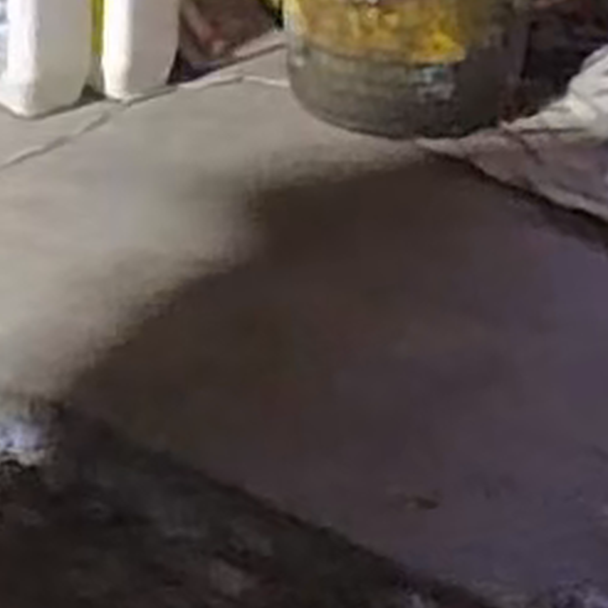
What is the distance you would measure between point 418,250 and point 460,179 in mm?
110

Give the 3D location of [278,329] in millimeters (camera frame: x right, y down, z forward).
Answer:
(-25, 24, 1378)

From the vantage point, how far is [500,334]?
1.376 meters

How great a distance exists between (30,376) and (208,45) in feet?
2.025

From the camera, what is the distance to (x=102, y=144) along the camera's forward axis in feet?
4.976

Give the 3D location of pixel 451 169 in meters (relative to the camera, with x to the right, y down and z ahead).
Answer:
(0.155, -0.142, 1.542)

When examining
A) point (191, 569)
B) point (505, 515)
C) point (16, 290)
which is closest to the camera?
point (191, 569)

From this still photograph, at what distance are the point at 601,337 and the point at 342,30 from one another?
0.411 metres

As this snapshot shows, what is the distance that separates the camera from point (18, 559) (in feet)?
3.328

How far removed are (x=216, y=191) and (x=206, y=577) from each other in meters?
0.591

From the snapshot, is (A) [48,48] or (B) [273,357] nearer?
(B) [273,357]

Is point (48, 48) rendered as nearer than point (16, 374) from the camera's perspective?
No

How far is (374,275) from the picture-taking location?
145.4 centimetres

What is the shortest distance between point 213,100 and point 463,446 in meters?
0.572

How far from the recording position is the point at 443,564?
1096mm

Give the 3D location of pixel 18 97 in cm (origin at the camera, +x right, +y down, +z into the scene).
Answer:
(-29.5, -21.3, 149.7)

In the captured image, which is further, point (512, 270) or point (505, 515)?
point (512, 270)

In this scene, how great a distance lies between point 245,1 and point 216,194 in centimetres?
36.8

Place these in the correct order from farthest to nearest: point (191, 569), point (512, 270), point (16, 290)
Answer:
1. point (512, 270)
2. point (16, 290)
3. point (191, 569)

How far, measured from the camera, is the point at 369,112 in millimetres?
1548

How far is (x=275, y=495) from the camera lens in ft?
3.655

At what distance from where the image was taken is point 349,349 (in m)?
1.367

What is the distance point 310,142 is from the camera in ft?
5.137
